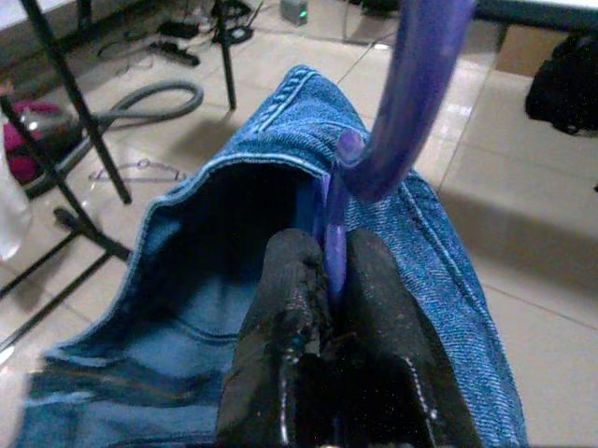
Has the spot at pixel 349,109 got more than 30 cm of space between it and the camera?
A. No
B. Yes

A

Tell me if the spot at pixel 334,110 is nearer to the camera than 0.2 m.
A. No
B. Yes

B

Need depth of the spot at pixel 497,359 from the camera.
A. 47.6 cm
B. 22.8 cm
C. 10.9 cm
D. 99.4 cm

C

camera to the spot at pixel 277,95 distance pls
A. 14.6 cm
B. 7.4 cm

A

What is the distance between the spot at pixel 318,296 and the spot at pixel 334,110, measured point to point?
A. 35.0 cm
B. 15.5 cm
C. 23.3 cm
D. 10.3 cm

D

